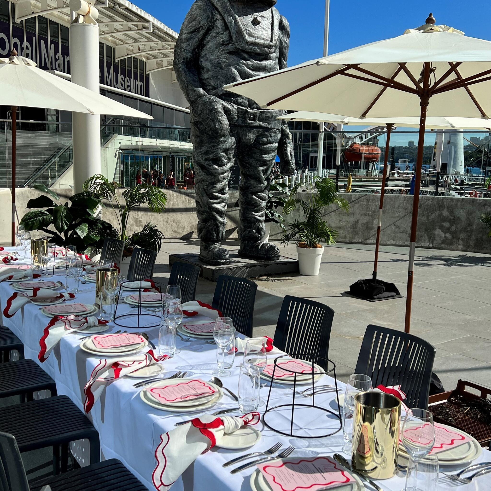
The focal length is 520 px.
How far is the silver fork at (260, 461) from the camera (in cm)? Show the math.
Edges: (231, 473), (295, 448)
Real span ≈ 25.6 cm
Apparent span = sqrt((295 - 231)^2 + (473 - 448)^2) = 69 px
Distance from the camera = focal length * real span / apparent span = 520 * 25.6 / 69 = 192.9 cm
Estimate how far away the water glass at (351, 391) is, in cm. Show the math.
Edges: (366, 375), (342, 451)
Real span ≈ 31.0 cm
Apparent span = sqrt((366 - 342)^2 + (451 - 375)^2) = 80 px
Distance from the camera = focal length * real span / apparent span = 520 * 31.0 / 80 = 201.5 cm
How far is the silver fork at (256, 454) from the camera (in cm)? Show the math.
Edges: (223, 467), (282, 445)
Real span ≈ 23.8 cm
Apparent span = sqrt((282 - 223)^2 + (467 - 445)^2) = 63 px
Distance from the camera = focal length * real span / apparent span = 520 * 23.8 / 63 = 196.4 cm
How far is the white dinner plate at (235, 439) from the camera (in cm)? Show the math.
Edges: (218, 447), (258, 430)
Real span ≈ 17.1 cm
Apparent span = sqrt((258 - 218)^2 + (447 - 430)^2) = 43 px
Distance from the camera = focal length * real span / apparent span = 520 * 17.1 / 43 = 206.8 cm
